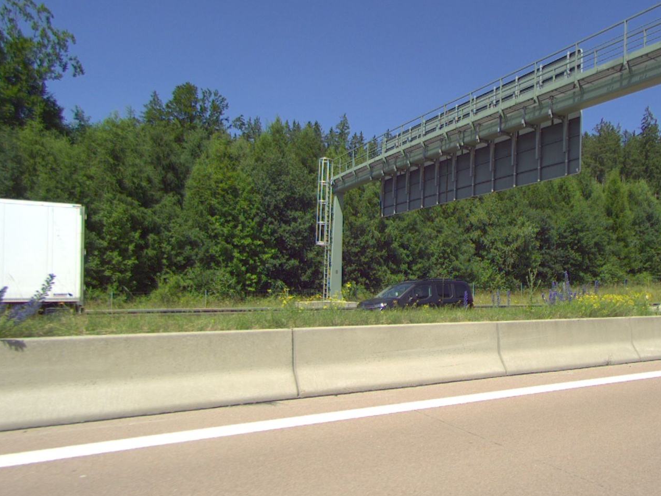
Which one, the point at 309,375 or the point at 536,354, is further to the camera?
the point at 536,354

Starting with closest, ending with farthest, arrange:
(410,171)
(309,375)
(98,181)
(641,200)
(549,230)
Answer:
(309,375) → (410,171) → (98,181) → (549,230) → (641,200)

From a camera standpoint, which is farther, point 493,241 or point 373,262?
point 493,241

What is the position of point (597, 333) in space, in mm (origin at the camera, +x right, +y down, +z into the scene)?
(4977, 1529, 9160)

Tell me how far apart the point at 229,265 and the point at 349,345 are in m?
31.1

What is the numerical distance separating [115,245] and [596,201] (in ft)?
186

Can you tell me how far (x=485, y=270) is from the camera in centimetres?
4559

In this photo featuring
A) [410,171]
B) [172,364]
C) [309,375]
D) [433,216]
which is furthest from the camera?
[433,216]

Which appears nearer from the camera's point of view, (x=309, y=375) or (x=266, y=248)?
(x=309, y=375)

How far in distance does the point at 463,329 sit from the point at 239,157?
35.2m

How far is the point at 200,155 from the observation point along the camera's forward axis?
40.1m

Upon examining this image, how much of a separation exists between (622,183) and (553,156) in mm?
55270

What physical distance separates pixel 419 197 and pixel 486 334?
54.7 feet

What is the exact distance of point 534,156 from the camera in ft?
59.0

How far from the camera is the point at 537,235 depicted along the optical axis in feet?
167

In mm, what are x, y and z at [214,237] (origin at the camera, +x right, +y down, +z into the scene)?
(-8436, -677, 38475)

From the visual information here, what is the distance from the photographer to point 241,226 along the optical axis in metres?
37.5

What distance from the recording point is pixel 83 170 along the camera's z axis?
3385cm

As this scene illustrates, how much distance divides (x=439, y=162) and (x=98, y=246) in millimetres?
14243

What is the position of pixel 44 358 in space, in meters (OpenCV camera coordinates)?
(-2.85, 1.07, 5.32)

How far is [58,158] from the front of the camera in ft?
110

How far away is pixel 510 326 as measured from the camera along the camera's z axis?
8.23 m

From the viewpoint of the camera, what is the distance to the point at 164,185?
137ft
